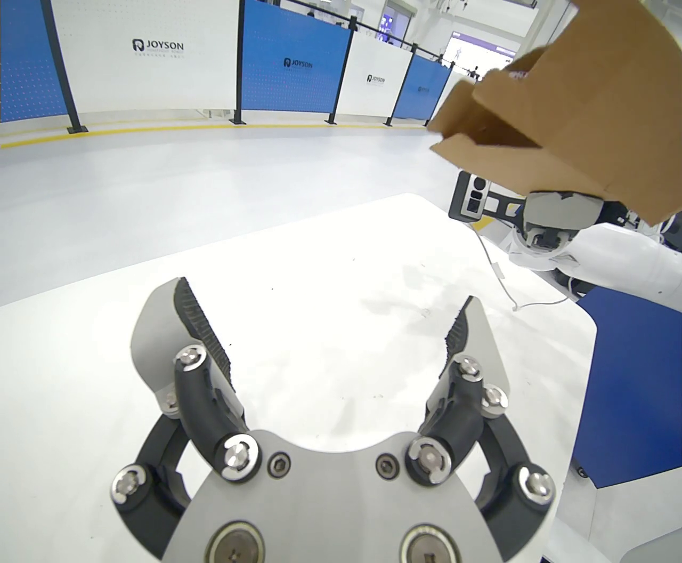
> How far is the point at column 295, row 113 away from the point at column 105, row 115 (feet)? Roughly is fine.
~7 feet
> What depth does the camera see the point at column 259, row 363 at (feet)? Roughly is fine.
~1 foot
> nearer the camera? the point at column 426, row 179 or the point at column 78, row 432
the point at column 78, row 432
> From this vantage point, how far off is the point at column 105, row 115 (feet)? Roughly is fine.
~7 feet
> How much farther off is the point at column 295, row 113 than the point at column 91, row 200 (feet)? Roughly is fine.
~6 feet
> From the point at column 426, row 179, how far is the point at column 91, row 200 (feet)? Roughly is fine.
~10 feet
